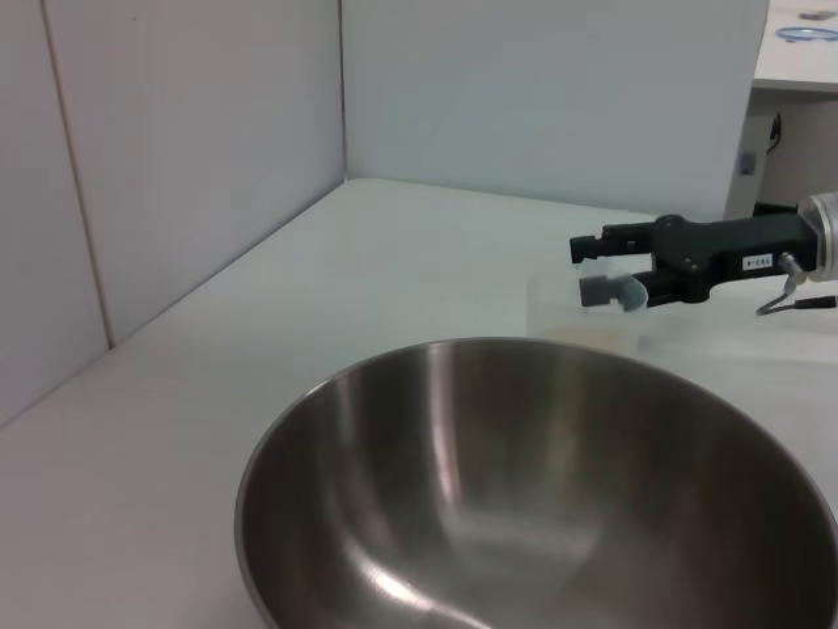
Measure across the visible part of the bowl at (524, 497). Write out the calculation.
Actual size ≈ 21.5 cm
Opposite edges: (241, 483), (812, 483)
Size in the image = 812 − 241 = 571 px
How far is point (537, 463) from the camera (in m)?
0.412
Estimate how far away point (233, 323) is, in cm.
60.0
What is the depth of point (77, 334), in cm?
53.2
